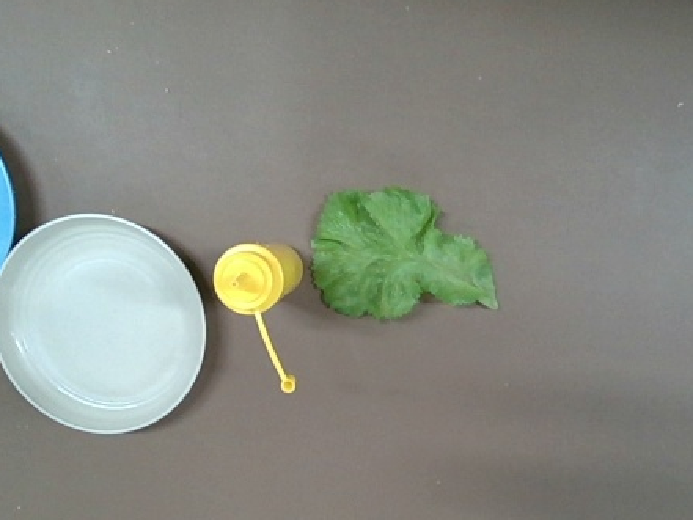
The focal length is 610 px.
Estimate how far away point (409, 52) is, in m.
0.500
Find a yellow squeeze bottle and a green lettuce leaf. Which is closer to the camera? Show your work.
Yellow squeeze bottle: at (256, 274), depth: about 39.0 cm
Green lettuce leaf: at (382, 253), depth: about 52.0 cm
Depths: 39.0 < 52.0
Answer: yellow squeeze bottle
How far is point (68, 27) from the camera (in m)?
0.516
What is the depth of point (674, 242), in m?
0.512
